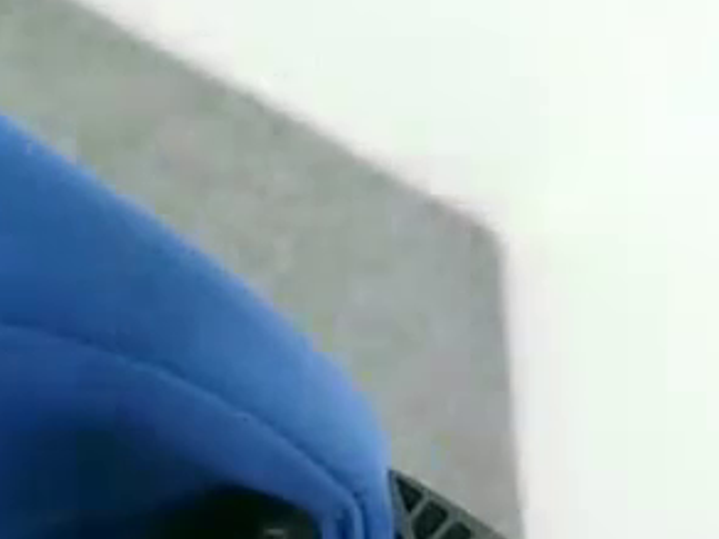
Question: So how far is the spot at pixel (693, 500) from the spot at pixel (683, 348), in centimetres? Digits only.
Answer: 8.5

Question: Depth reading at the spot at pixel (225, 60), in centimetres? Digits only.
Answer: 59.6

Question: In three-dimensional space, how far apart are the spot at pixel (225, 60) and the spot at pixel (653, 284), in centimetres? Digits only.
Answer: 27.1

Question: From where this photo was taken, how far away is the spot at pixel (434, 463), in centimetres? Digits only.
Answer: 57.3

